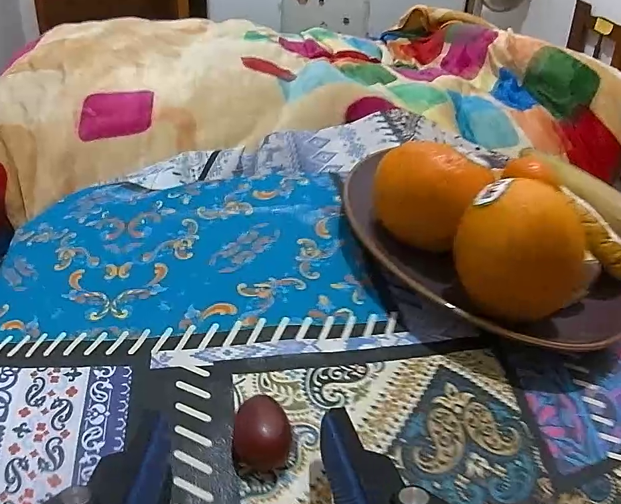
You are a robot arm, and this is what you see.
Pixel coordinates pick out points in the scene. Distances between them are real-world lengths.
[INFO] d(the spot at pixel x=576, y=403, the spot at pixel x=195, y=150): 15.8 in.
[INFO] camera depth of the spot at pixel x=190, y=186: 9.7 in.
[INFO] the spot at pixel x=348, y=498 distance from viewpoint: 3.0 in.
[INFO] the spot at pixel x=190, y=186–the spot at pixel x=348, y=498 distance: 8.3 in.
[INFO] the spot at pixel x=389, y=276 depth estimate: 8.0 in.
